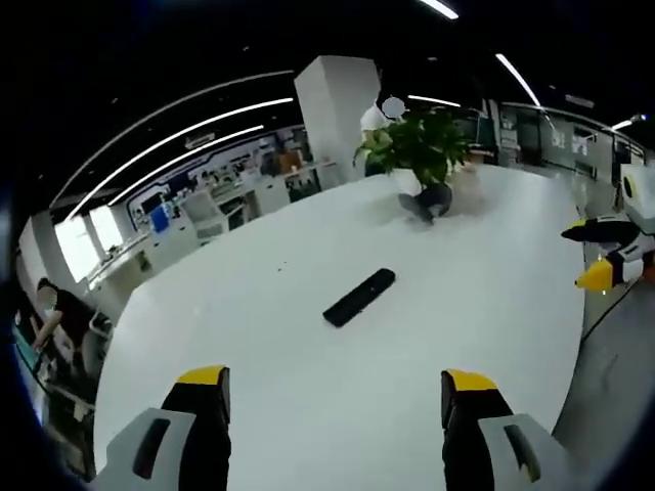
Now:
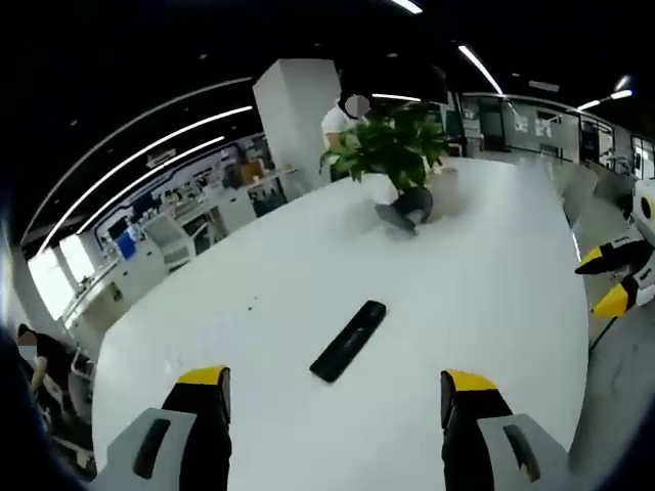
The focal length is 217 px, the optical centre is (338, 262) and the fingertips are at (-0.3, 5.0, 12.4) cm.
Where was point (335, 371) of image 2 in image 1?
[344, 318]
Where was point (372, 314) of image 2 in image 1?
[382, 279]
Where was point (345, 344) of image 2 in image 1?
[355, 299]
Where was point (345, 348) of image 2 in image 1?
[355, 302]
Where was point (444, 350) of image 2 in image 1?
[442, 325]
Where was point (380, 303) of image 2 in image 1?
[391, 271]
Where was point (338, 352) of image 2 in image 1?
[348, 305]
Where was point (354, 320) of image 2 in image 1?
[366, 282]
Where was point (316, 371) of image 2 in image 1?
[327, 317]
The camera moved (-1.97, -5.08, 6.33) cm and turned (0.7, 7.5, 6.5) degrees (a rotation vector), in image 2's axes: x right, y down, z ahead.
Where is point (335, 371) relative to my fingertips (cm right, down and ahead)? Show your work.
In image 1: (344, 318)
Lens distortion: too large to triangulate
Estimated depth ≈ 26.1 cm
Right of the camera ≈ -0.5 cm
Down from the camera ≈ 14.5 cm
From the fingertips = (right, down, depth) − fingertips = (-0.5, 14.5, 26.1) − (-0.3, 5.0, 12.4) = (-0.2, 9.5, 13.7) cm
Is that point where the fingertips would close? no
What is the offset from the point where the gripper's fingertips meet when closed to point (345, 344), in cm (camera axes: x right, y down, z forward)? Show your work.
In image 1: (355, 299)
Lens distortion: too large to triangulate
Estimated depth ≈ 29.0 cm
Right of the camera ≈ 0.9 cm
Down from the camera ≈ 11.6 cm
From the fingertips = (right, down, depth) − fingertips = (0.9, 11.6, 29.0) − (-0.3, 5.0, 12.4) = (1.2, 6.6, 16.6) cm
Is that point where the fingertips would close? no
